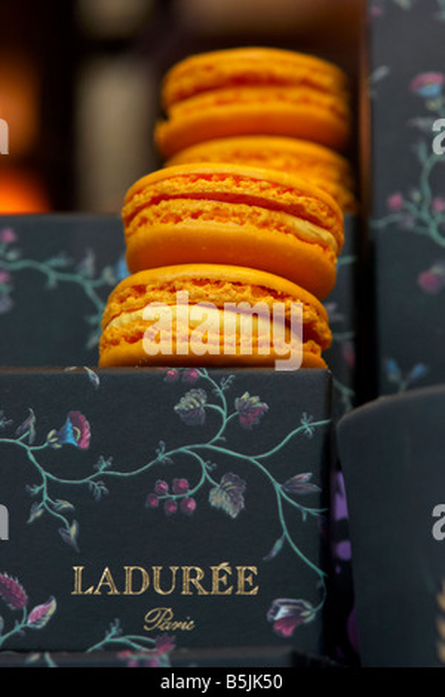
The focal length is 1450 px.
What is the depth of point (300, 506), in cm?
29.2
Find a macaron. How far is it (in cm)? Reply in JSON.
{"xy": [209, 318], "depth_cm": 30.3}
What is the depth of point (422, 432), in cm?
26.6
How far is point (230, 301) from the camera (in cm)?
30.4
